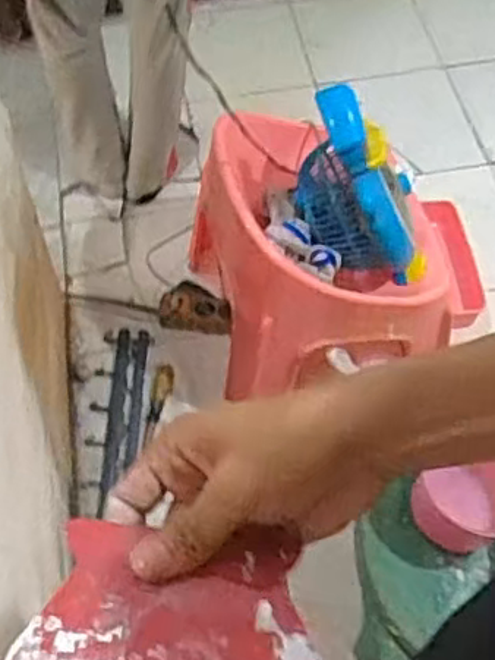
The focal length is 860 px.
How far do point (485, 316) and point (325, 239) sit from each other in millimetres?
485

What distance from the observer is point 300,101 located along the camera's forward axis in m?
1.972

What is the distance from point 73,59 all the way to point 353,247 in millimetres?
688

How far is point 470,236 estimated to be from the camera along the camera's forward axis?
1735mm

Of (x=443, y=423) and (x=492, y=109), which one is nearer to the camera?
(x=443, y=423)

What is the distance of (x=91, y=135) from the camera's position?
5.646ft

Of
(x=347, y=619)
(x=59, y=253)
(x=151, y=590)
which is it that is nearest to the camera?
(x=151, y=590)

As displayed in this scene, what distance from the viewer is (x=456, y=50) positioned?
7.075 ft

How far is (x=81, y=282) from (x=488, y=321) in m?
0.785

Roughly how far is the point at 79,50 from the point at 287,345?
2.322 feet

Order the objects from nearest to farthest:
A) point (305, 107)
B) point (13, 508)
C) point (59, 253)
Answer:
1. point (13, 508)
2. point (59, 253)
3. point (305, 107)

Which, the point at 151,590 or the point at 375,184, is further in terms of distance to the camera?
the point at 375,184

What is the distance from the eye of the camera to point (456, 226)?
5.657 ft

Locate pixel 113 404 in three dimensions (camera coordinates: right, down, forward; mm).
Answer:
(-243, 132, 1565)

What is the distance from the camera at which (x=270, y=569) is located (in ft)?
1.272

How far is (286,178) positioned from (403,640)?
0.705 metres

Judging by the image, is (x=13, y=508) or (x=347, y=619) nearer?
(x=13, y=508)

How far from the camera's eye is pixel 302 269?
1.243 metres

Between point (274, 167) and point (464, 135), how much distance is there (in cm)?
67.9

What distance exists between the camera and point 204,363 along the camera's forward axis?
159.2 centimetres

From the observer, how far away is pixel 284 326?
1287 millimetres

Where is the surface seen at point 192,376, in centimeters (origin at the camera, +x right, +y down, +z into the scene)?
(-10.1, 8.3, 158.8)

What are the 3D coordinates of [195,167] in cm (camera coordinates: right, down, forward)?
(-11.4, -35.6, 186.4)
